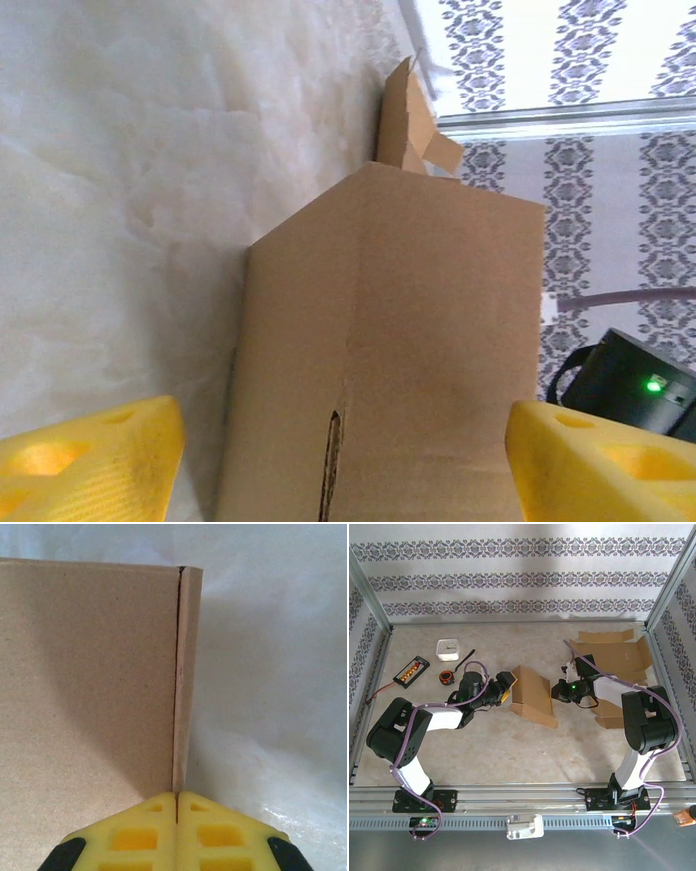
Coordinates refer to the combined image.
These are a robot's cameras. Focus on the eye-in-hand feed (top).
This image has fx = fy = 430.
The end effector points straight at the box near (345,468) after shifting 0.0 centimeters right and 1.0 centimeters down.
